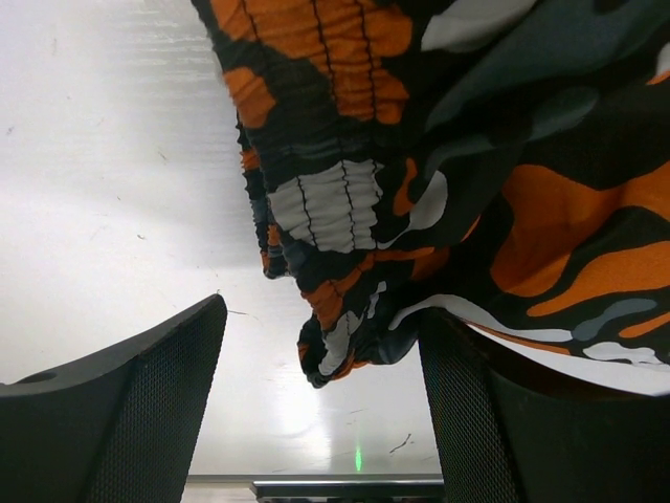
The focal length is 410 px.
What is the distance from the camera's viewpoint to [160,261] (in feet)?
0.601

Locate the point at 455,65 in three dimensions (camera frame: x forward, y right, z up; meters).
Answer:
(0.095, 0.028, 0.044)

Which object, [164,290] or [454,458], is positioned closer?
[454,458]

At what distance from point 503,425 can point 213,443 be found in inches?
12.32

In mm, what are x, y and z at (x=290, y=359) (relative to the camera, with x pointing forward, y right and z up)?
(237, -26, -60)

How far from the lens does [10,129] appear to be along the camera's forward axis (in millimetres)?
139

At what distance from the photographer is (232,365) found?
243mm

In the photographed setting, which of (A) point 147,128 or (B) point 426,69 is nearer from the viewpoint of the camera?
(B) point 426,69

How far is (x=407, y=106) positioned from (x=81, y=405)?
90mm

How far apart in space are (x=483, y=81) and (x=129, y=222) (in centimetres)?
14.1

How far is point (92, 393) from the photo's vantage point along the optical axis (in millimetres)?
70

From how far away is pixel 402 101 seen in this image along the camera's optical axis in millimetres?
98

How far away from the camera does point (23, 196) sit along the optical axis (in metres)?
0.159

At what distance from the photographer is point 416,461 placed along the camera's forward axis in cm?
34.5

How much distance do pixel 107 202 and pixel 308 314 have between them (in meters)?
0.103

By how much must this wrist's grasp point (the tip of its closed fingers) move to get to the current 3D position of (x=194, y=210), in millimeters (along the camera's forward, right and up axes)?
(13, -50, 34)

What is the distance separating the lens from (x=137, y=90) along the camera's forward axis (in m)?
0.129

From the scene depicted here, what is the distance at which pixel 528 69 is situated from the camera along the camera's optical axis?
9.4 centimetres

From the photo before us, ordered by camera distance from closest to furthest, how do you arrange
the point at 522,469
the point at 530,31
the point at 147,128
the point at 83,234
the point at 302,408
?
the point at 522,469, the point at 530,31, the point at 147,128, the point at 83,234, the point at 302,408

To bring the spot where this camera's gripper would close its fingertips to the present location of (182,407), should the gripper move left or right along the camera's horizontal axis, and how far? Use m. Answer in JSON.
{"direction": "left", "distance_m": 0.035}

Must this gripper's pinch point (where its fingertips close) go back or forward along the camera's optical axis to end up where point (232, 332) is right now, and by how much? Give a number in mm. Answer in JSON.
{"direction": "forward", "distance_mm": 70}

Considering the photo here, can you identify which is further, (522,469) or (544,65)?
(544,65)

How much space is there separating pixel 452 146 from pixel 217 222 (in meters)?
0.101

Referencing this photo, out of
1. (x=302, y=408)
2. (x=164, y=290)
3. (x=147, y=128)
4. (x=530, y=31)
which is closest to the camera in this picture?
(x=530, y=31)

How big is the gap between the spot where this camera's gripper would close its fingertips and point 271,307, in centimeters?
6.1

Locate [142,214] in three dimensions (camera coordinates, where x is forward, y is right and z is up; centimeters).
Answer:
(16.4, -7.7, 1.6)
